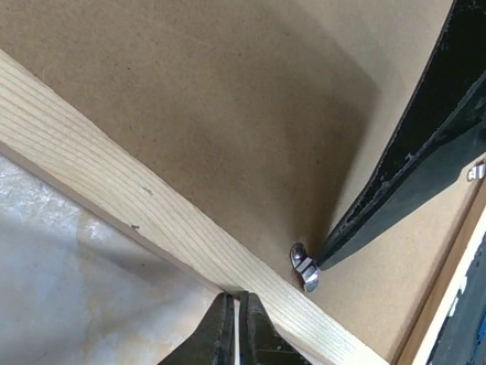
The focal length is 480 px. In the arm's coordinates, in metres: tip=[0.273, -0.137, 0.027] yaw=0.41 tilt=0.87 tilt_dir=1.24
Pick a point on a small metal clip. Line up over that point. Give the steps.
Small metal clip: at (302, 261)
Spot straight below the gripper: (200, 288)
Error right in the picture ≈ 0.039 m
Error up in the picture ≈ 0.005 m
Picture right, in the arm's axes = (cos(yaw), sin(yaw)) = (cos(0.41), sin(0.41)) = (0.917, 0.399)
Picture up, in the arm's axes = (-sin(yaw), cos(yaw)) = (-0.399, 0.917)
Move = error right · picture right + error up · picture up = 0.039 · (0.917, 0.399) + 0.005 · (-0.399, 0.917) = (0.034, 0.020) m
Target = tip + move = (0.273, -0.137) + (0.034, 0.020) = (0.307, -0.117) m
Distance to move = √(0.034² + 0.020²) = 0.039 m
Lined up to begin with (within 0.02 m)? 0.039 ≥ 0.02, so no
